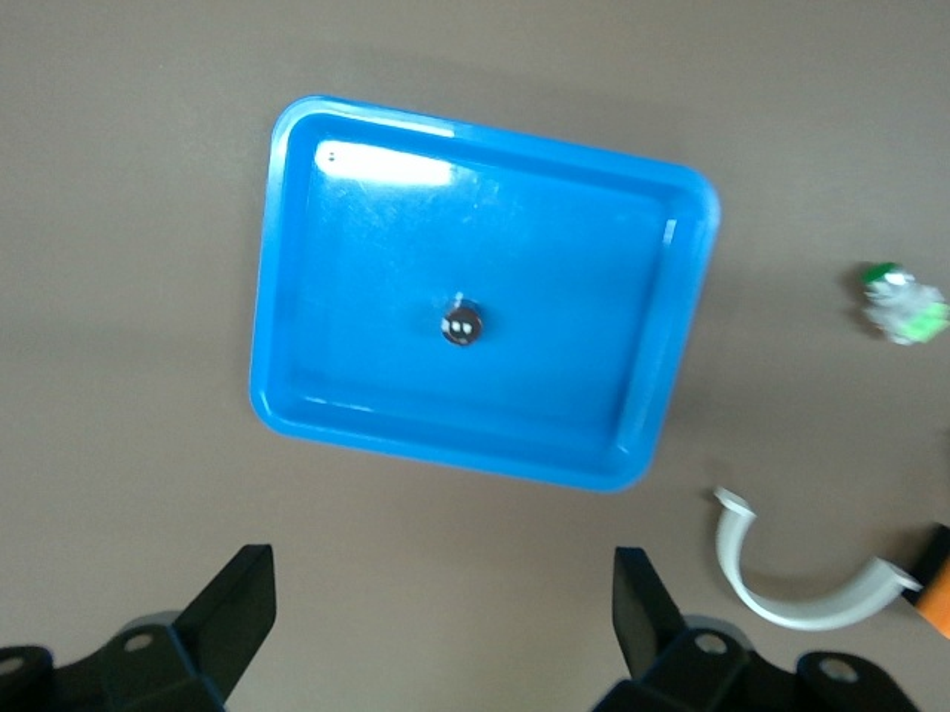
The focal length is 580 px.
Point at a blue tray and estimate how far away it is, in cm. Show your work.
Location: (480, 292)
Edges: (262, 257), (685, 336)
Apparent size = sqrt((685 - 262)**2 + (336 - 257)**2) = 430 px
Physical size ~ 33.3 cm
Depth = focal length * physical size / apparent size = 580 * 33.3 / 430 = 44.9 cm
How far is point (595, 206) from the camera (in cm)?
44.9
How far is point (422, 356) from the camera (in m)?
0.481
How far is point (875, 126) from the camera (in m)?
0.433
